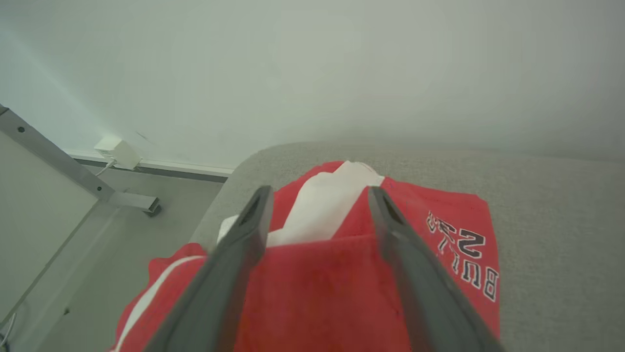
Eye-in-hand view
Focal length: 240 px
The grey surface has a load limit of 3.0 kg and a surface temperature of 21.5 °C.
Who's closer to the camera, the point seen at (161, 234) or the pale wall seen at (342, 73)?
Comparing the point seen at (161, 234) with the pale wall seen at (342, 73), the nearer to the camera is the pale wall.
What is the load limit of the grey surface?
3.0 kg
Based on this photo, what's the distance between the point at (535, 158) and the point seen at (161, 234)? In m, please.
The distance of the point at (535, 158) from the point seen at (161, 234) is about 0.77 m.
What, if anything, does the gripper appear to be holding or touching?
Nothing clearly gripped; its fingers are over red and white cloth
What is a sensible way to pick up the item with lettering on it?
Pinch a fold of it gently and lift slowly so it doesn't snag.
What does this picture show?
Two blurry dark gripper fingers are in front of a crumpled red and white cloth item with lettering, on a grey surface near a pale wall.
